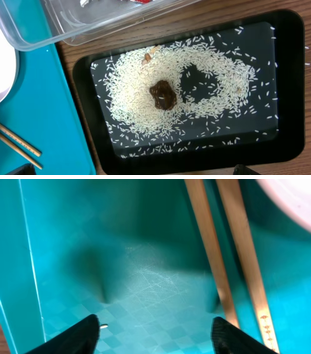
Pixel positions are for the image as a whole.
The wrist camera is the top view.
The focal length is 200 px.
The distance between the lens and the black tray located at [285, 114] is 271 millimetres.
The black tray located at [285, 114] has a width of 200 millimetres.
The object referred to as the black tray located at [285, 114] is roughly 287 millimetres long.
